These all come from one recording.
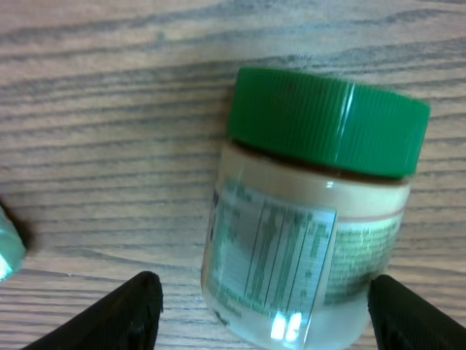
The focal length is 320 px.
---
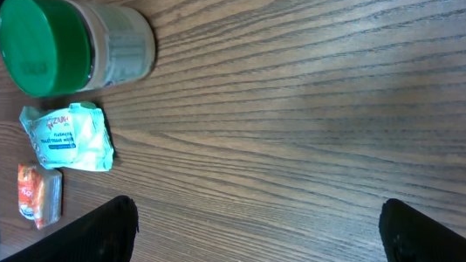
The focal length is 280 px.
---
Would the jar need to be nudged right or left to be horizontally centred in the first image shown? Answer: left
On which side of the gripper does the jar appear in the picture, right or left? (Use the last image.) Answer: left
